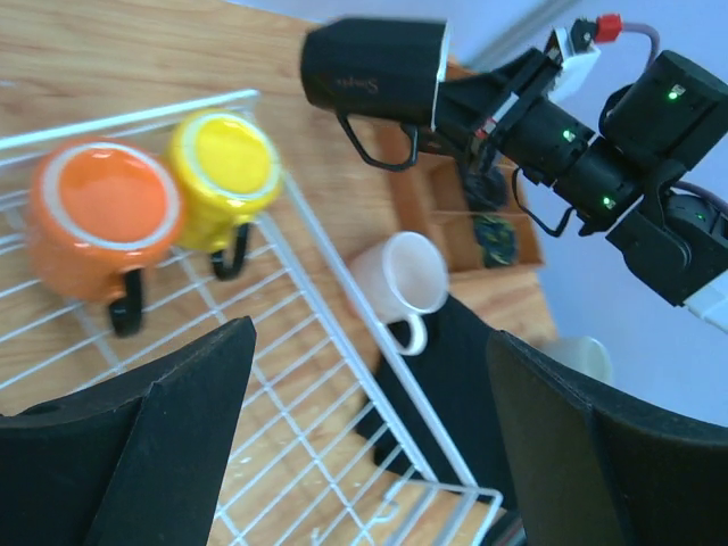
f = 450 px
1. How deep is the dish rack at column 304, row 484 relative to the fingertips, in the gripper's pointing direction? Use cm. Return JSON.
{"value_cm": 3.6}
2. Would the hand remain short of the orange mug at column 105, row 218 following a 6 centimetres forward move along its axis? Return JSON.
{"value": true}
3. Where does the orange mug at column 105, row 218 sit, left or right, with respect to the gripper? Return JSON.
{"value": "left"}
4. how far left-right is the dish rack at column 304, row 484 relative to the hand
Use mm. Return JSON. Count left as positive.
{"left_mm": 64}
